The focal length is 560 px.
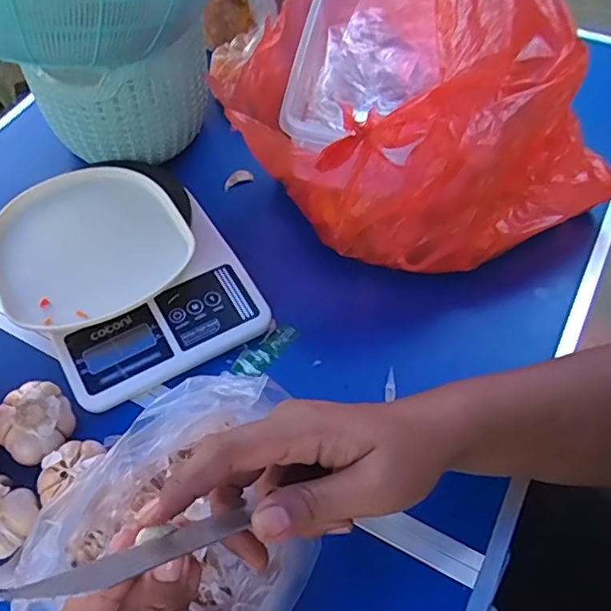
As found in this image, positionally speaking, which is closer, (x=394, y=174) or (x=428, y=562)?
(x=428, y=562)

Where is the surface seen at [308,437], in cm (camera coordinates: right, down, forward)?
(0.1, 6.0, 25.2)

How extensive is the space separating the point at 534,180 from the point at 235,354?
10.49 inches

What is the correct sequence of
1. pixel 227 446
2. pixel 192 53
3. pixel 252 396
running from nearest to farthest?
1. pixel 227 446
2. pixel 252 396
3. pixel 192 53

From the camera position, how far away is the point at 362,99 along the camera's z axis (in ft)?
1.643

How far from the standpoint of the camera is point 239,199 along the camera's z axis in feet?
1.770

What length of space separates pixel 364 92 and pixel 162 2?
0.194 m

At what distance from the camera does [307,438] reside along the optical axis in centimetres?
25.2

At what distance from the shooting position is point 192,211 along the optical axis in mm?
477

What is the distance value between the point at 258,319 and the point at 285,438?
192 mm

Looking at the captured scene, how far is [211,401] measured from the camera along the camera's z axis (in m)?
0.337

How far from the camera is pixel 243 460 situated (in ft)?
0.789

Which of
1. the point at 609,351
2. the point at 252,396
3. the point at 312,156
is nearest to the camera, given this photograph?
the point at 252,396

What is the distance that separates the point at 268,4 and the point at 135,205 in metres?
0.251

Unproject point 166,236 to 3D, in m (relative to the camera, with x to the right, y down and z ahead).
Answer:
(-0.114, -0.055, 0.449)

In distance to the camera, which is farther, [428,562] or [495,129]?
[495,129]

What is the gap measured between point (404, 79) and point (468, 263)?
174 millimetres

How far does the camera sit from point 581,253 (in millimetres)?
487

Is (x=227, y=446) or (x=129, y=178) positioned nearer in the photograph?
(x=227, y=446)

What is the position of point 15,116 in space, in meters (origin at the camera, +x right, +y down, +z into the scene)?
(-0.276, -0.179, 0.517)

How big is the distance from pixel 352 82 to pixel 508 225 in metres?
0.186

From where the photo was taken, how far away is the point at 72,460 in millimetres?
347

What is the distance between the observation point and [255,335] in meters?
0.433
